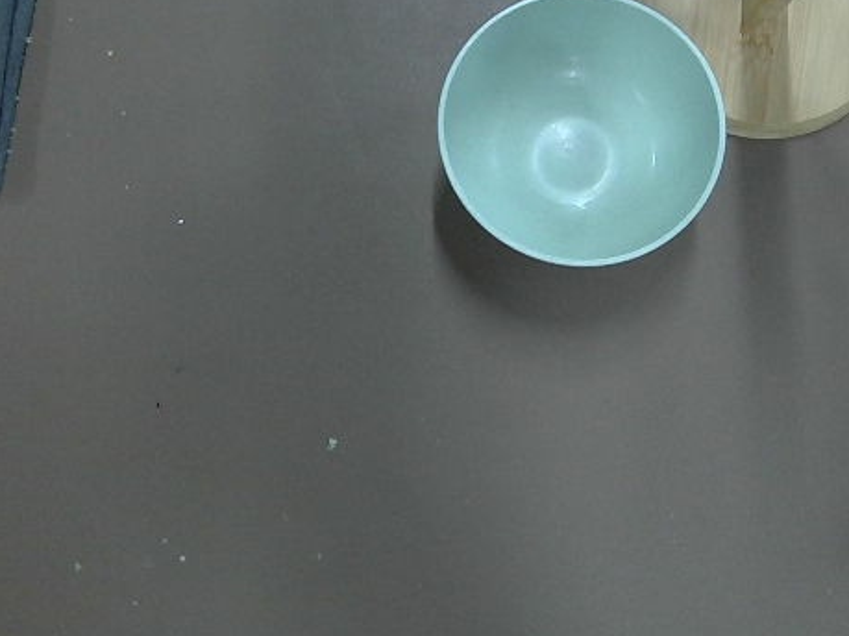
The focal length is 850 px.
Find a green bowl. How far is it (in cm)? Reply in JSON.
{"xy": [583, 119], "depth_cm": 44.7}
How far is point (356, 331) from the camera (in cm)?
43.5
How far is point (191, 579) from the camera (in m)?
0.411
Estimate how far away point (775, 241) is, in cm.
44.7
